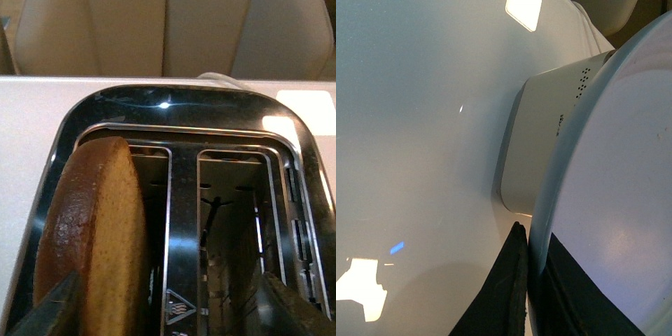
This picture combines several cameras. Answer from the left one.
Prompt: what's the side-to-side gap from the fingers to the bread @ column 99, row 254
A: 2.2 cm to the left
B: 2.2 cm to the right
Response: A

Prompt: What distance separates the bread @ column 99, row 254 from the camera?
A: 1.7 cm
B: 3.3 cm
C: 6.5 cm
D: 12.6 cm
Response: D

